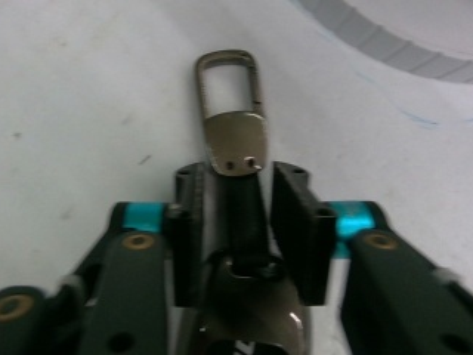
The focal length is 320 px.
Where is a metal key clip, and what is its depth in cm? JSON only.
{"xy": [234, 129], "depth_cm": 10.4}
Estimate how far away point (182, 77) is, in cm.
11.2
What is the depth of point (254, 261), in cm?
9.0
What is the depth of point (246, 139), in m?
0.104
